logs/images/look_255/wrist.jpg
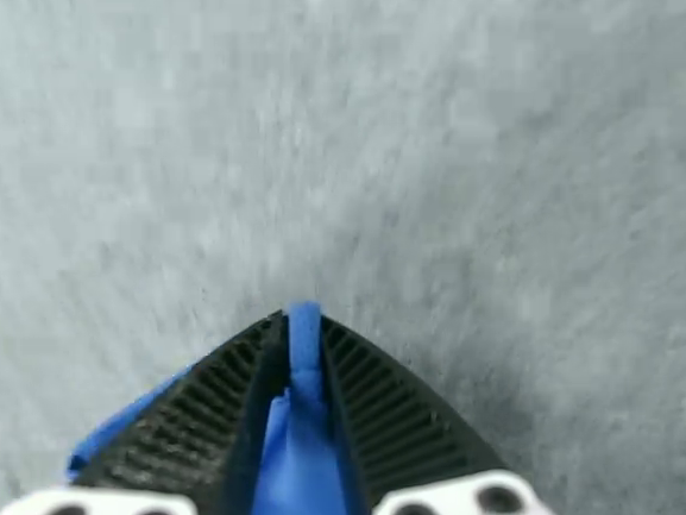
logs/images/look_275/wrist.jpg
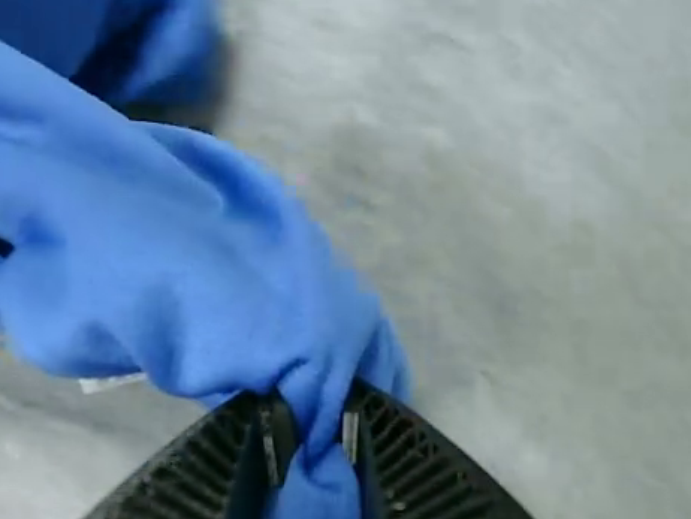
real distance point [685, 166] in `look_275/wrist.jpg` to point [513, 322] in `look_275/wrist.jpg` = 9.4cm
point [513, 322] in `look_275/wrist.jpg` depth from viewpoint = 26.1cm
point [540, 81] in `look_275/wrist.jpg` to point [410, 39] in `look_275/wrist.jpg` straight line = 5.5cm
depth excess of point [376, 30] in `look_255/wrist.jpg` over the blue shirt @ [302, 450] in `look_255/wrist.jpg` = 6.8cm
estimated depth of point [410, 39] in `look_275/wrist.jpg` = 27.8cm
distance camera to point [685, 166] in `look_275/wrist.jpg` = 27.5cm
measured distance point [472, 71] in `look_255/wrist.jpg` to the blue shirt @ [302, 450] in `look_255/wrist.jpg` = 13.6cm
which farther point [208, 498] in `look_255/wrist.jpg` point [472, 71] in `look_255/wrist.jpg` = point [472, 71] in `look_255/wrist.jpg`
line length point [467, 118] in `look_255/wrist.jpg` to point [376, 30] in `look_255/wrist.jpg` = 4.5cm
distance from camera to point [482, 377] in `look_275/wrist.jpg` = 25.8cm
